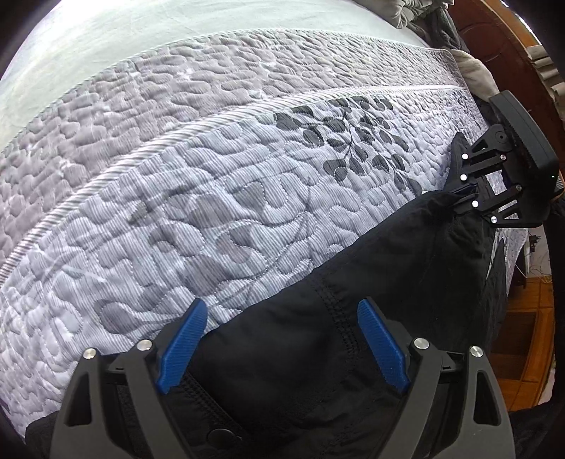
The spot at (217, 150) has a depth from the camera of 13.9 centimeters.
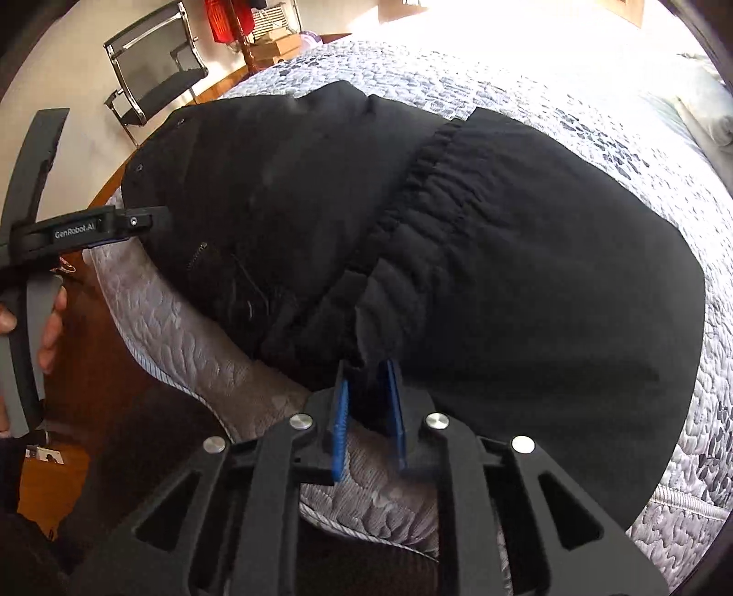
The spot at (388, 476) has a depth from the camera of 14.0 centimeters.
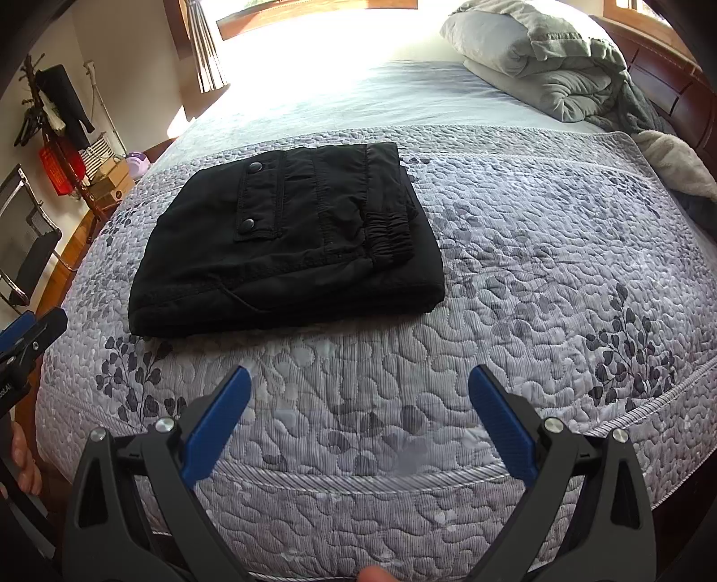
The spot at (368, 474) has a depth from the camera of 18.8 centimeters.
